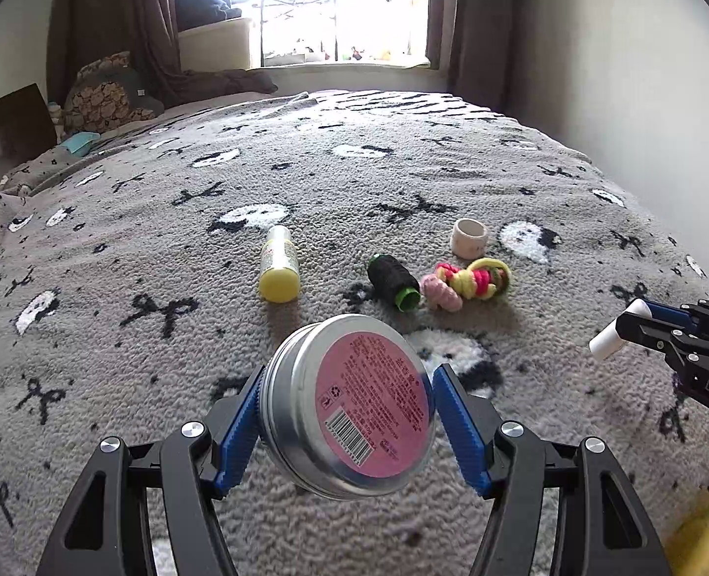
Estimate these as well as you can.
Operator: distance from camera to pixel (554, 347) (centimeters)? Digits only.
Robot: 19.5
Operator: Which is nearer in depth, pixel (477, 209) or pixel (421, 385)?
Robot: pixel (421, 385)
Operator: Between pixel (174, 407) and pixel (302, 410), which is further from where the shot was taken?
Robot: pixel (174, 407)
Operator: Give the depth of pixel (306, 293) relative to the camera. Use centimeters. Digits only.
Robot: 23.8
